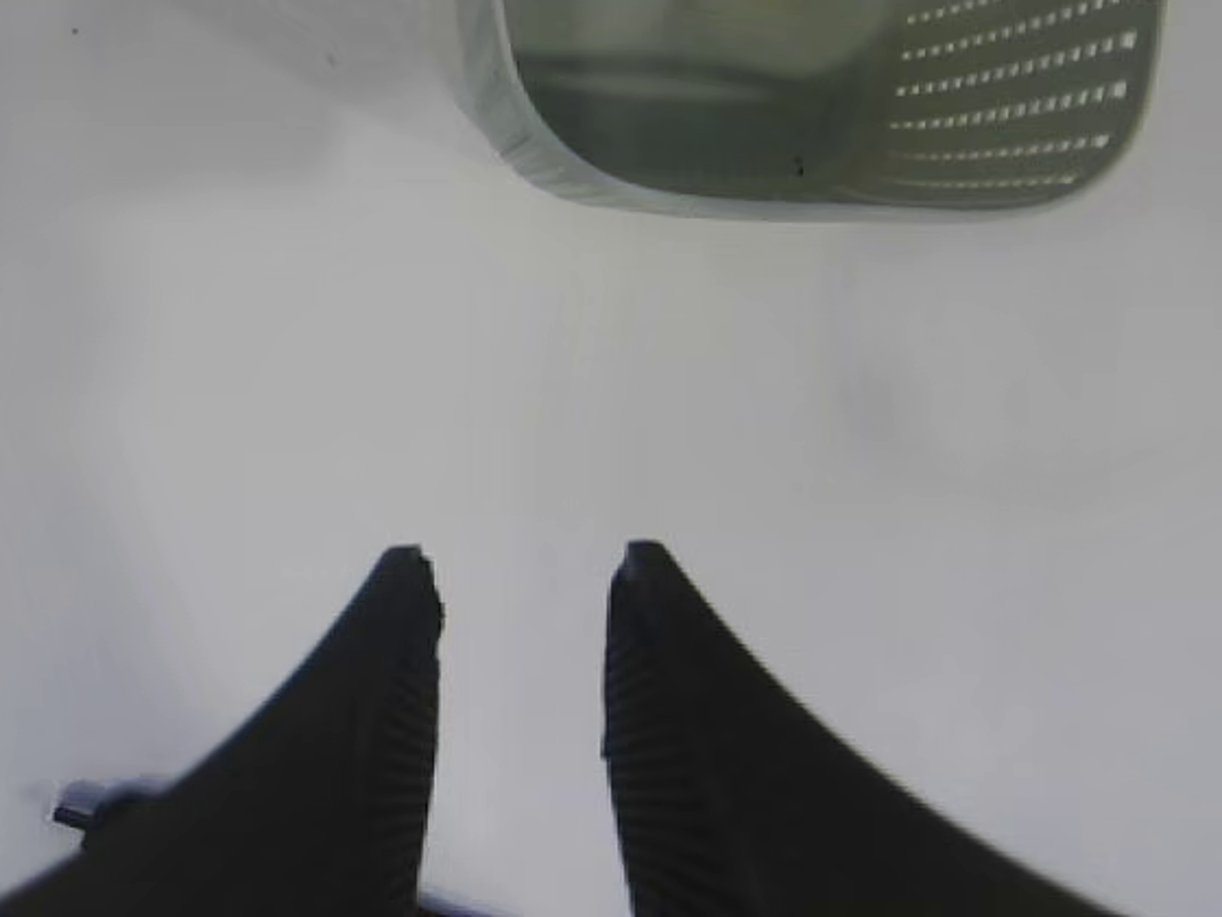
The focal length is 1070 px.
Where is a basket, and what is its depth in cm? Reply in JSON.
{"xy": [546, 134], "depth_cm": 21.1}
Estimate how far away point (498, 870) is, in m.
0.30
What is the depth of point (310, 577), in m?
0.29
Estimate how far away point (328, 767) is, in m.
0.07
